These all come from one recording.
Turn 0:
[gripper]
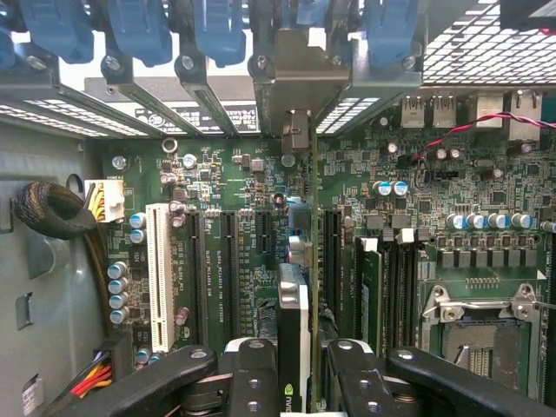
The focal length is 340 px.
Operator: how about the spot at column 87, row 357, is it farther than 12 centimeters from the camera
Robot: Yes.
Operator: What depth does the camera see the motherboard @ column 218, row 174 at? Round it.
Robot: About 20 centimeters.
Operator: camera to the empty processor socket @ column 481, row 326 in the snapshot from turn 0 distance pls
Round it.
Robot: About 21 centimeters.
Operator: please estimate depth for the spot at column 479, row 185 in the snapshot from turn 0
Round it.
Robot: About 21 centimeters.
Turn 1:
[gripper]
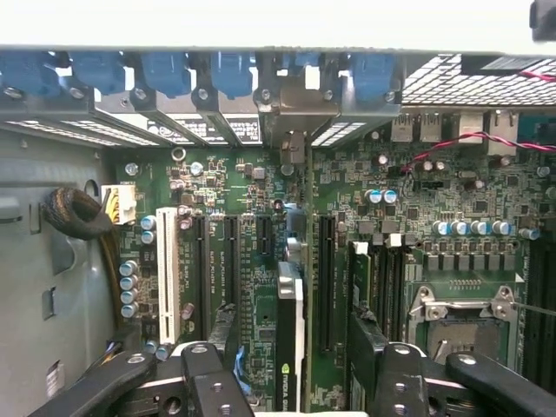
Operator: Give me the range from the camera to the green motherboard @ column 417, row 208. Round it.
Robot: About 23 centimeters.
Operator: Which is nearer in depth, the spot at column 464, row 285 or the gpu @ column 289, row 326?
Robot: The gpu @ column 289, row 326.
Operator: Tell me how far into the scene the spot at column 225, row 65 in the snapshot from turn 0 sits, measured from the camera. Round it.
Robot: About 9 centimeters.
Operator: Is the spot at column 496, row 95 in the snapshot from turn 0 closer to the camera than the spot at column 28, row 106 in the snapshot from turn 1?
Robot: No.
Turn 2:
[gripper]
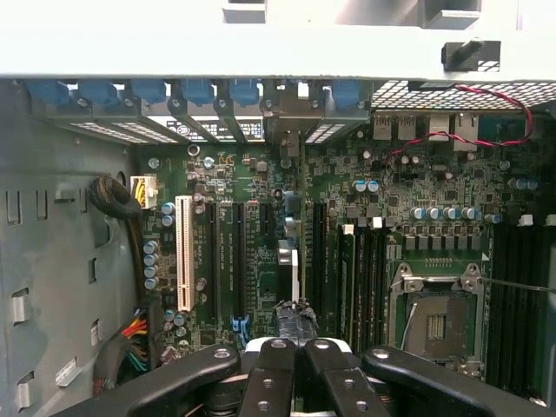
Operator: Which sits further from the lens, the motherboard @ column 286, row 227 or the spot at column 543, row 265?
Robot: The spot at column 543, row 265.
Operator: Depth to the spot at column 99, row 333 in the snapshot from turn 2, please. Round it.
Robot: About 21 centimeters.
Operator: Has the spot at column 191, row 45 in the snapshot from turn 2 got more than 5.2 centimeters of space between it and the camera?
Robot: Yes.
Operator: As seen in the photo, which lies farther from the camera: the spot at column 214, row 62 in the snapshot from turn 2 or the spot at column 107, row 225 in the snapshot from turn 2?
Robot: The spot at column 107, row 225 in the snapshot from turn 2.
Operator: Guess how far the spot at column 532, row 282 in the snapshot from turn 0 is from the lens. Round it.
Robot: About 21 centimeters.
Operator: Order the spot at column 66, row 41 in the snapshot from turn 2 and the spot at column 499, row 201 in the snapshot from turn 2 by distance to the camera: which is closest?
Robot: The spot at column 66, row 41 in the snapshot from turn 2.
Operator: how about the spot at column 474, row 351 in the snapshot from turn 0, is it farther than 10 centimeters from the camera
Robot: Yes.
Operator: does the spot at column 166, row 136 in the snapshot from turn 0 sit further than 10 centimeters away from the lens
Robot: Yes.
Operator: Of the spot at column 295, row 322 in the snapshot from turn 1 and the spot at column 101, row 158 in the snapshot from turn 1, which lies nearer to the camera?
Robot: The spot at column 295, row 322 in the snapshot from turn 1.
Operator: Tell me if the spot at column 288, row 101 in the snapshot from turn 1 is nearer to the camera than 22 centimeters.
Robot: Yes.
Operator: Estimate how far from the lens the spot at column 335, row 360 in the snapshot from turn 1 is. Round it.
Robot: About 23 centimeters.
